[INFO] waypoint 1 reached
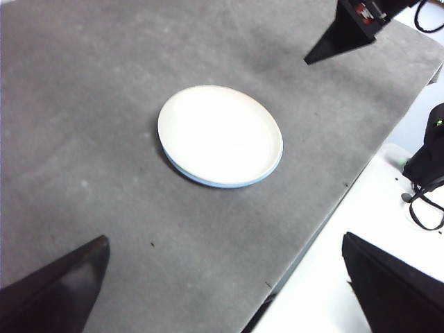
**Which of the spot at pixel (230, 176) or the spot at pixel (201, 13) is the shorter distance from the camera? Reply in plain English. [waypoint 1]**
Comparing the spot at pixel (230, 176) with the spot at pixel (201, 13), the nearer to the camera is the spot at pixel (230, 176).

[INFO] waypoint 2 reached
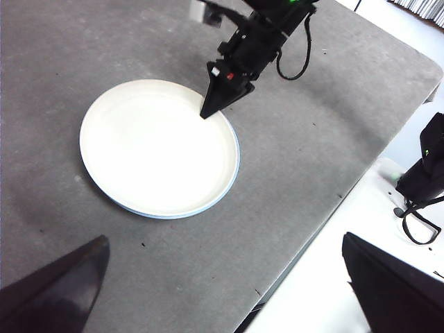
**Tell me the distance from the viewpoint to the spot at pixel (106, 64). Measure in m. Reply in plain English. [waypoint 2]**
In camera coordinates, the spot at pixel (106, 64) has a depth of 0.590 metres.

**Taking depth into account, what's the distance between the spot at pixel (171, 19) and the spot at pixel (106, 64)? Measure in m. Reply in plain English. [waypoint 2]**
Measured in 3D, the distance from the spot at pixel (171, 19) to the spot at pixel (106, 64) is 0.220 metres.

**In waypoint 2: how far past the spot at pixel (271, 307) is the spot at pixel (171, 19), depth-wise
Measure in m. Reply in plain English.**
The depth offset of the spot at pixel (171, 19) relative to the spot at pixel (271, 307) is 0.327 metres.

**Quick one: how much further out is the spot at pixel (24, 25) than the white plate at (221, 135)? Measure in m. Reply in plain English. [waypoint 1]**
Measured from the camera, the spot at pixel (24, 25) sits behind the white plate at (221, 135) by 0.104 metres.

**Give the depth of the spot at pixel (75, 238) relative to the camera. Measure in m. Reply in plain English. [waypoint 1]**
Looking through the camera, the spot at pixel (75, 238) is about 0.404 metres away.

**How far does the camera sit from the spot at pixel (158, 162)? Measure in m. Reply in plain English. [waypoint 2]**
The estimated depth of the spot at pixel (158, 162) from the camera is 0.458 metres.

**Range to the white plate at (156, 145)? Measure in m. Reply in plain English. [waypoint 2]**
Relative to the camera, the white plate at (156, 145) sits at a depth of 0.470 metres.

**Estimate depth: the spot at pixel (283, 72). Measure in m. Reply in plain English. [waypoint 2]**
The distance from the camera to the spot at pixel (283, 72) comes out to 0.690 metres.

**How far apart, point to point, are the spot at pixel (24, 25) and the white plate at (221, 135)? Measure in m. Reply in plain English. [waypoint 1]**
Going straight from the spot at pixel (24, 25) to the white plate at (221, 135) covers 0.470 metres.

